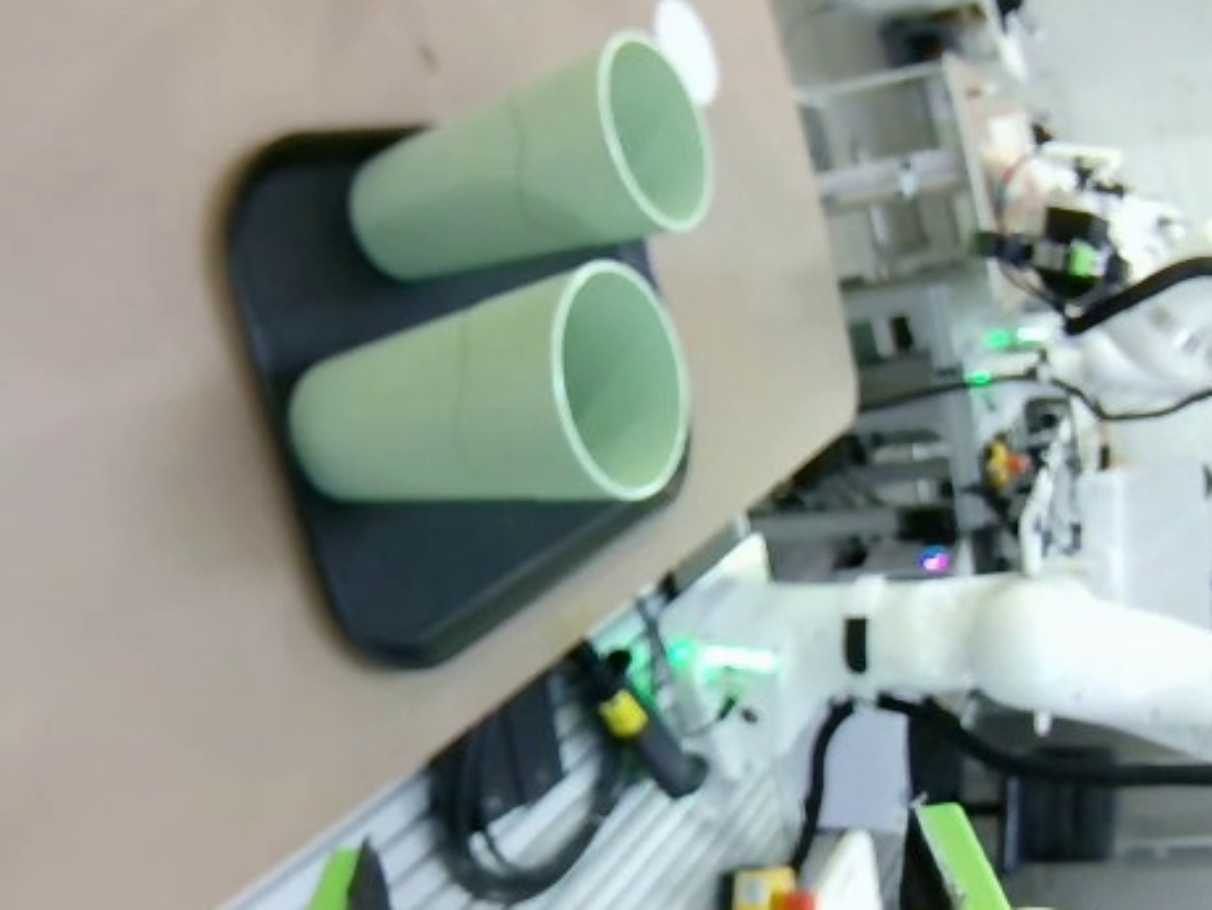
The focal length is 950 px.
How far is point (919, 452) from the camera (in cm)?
263.1
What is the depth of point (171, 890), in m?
0.34
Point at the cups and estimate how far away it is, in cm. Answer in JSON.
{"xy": [499, 397], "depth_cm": 32.2}
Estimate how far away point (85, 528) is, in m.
0.33
